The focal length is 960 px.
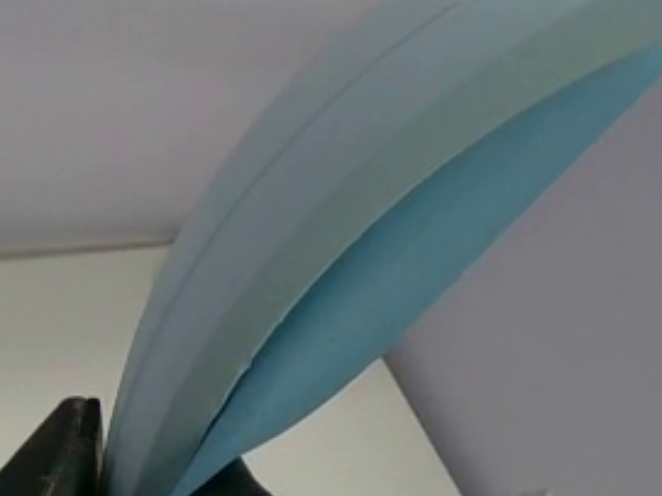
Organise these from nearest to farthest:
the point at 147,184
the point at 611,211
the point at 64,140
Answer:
1. the point at 64,140
2. the point at 147,184
3. the point at 611,211

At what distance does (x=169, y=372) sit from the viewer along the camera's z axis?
0.101 m

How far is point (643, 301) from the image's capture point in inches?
36.04

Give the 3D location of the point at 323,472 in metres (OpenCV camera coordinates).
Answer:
(-0.009, 0.213, 0.905)

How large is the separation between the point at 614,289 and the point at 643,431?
5.21 inches

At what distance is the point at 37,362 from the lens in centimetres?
75.9

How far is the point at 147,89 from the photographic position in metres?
0.725

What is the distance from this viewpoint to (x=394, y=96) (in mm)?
98

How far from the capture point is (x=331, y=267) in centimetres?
10.6

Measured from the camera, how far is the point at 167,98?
75.1 cm

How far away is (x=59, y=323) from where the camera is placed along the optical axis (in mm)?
801

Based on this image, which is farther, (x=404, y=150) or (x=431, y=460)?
(x=431, y=460)

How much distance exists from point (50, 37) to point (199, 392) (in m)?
0.566

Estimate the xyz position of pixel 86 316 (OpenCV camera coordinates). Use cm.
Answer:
(-21.7, 6.0, 82.7)

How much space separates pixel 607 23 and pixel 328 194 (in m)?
0.030

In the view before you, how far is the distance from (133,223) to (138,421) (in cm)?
81.7

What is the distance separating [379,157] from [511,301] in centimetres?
91.4

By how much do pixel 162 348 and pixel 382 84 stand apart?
1.41 inches

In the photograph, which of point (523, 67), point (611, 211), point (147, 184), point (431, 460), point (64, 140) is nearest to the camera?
point (523, 67)

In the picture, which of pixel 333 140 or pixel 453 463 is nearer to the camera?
pixel 333 140

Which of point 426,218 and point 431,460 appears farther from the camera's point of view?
point 431,460

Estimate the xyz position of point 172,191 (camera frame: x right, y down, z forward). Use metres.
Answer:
(-0.150, -0.052, 0.889)

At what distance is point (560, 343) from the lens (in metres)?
0.964
